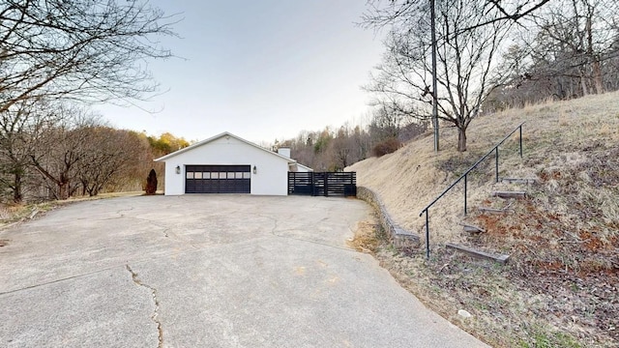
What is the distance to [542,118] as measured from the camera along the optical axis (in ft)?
30.3

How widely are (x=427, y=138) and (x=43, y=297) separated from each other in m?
15.7

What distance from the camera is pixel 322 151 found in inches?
1474

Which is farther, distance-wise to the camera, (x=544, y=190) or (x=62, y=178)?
(x=62, y=178)

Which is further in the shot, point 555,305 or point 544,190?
point 544,190

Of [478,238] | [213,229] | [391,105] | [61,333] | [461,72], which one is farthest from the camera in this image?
[391,105]

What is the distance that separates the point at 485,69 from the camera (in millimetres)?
8039

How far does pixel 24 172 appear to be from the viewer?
12.6 meters

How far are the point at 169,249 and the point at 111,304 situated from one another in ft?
6.13

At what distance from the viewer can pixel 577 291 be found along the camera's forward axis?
9.15 ft

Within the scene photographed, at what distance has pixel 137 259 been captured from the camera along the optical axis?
395 cm

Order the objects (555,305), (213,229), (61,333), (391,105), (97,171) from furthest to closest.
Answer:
(97,171) → (391,105) → (213,229) → (555,305) → (61,333)

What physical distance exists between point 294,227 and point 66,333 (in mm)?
4591

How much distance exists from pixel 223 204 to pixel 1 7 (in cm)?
824

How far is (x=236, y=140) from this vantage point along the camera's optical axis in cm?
1558

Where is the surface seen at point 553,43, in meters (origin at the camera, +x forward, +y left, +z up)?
(4.58, -4.44, 2.36)

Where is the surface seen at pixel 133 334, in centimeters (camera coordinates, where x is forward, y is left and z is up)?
(213, 148, -136)

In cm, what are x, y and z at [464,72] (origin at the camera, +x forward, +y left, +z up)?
(819, -505, 332)

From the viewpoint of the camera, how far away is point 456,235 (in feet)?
14.5

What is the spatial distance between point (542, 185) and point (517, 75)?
3.06m

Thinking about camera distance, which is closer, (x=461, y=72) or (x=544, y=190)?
(x=544, y=190)

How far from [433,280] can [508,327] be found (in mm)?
1035

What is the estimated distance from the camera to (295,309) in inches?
103
